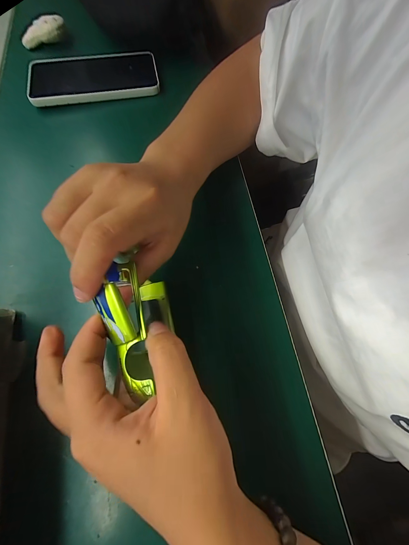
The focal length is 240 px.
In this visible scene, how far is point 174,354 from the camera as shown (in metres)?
0.128

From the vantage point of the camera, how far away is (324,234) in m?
0.206

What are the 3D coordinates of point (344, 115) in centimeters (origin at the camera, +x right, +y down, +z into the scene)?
(11.0, -12.4, 18.7)

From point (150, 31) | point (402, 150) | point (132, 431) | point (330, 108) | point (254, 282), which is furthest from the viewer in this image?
point (254, 282)

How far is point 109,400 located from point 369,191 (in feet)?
0.682

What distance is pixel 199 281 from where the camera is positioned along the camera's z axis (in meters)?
0.457

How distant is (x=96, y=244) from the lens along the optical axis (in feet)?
0.382

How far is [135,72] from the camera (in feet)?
1.158

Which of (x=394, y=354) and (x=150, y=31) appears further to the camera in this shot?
(x=150, y=31)

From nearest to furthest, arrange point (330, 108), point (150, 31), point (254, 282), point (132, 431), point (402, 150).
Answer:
point (132, 431) → point (402, 150) → point (330, 108) → point (150, 31) → point (254, 282)

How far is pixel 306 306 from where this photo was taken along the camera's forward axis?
250 millimetres

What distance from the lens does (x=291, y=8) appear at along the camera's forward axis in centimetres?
21.3

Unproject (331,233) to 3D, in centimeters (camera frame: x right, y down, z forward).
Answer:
(10.5, -3.2, 19.7)

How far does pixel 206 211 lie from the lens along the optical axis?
37.7cm

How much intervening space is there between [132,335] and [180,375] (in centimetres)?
4.1

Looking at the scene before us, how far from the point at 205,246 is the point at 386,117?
11.67 inches

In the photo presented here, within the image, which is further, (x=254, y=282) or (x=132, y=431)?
(x=254, y=282)

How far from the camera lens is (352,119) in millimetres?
183

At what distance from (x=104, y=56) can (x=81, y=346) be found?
398mm

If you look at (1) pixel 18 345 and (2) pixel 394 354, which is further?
(1) pixel 18 345

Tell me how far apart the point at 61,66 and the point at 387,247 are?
1.452ft

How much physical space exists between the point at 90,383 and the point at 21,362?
129mm

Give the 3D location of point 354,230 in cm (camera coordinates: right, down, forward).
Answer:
(10.9, -3.0, 17.3)
